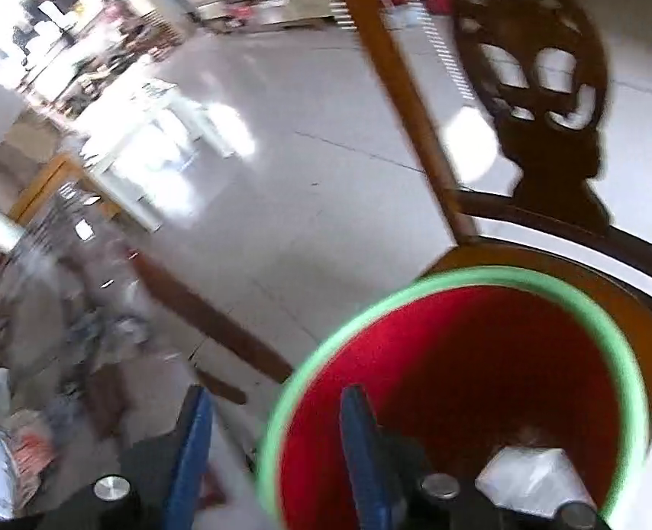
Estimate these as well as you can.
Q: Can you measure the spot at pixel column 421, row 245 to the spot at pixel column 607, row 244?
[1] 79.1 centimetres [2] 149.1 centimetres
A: [1] 79.1 centimetres
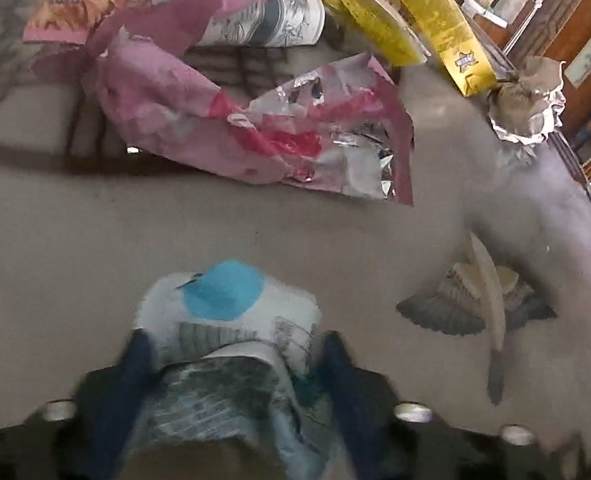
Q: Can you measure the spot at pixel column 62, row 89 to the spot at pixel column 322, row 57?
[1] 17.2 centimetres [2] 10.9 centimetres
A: [1] 17.2 centimetres
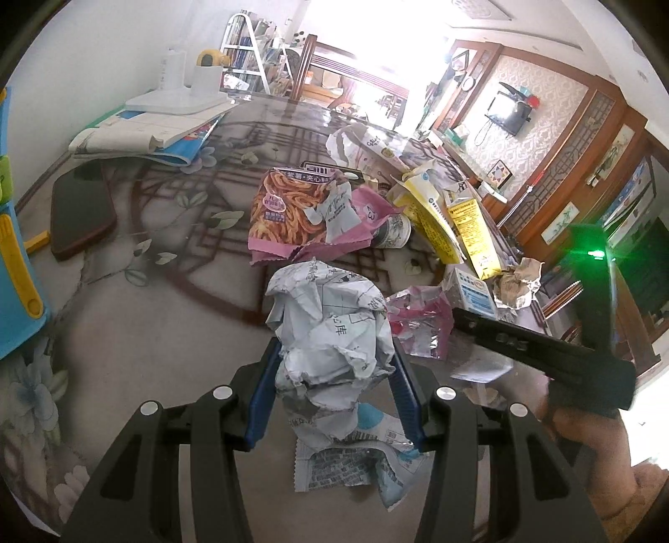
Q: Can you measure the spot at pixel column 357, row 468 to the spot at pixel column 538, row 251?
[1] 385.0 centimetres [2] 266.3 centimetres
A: [2] 266.3 centimetres
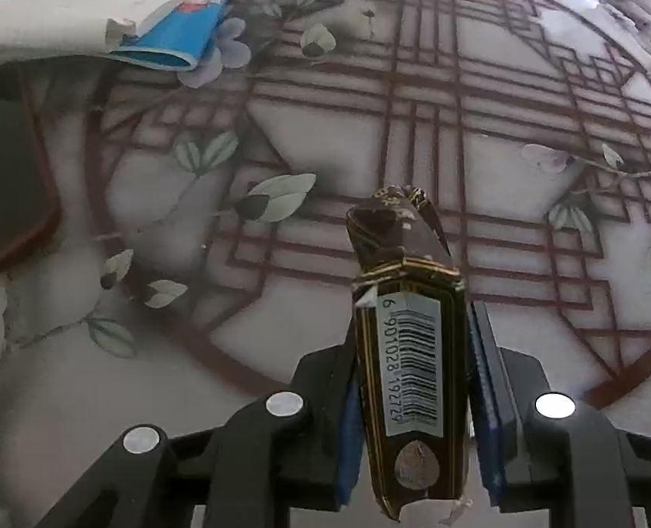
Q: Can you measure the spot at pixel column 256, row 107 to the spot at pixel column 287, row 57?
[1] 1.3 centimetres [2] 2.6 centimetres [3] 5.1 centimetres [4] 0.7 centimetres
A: [3] 5.1 centimetres
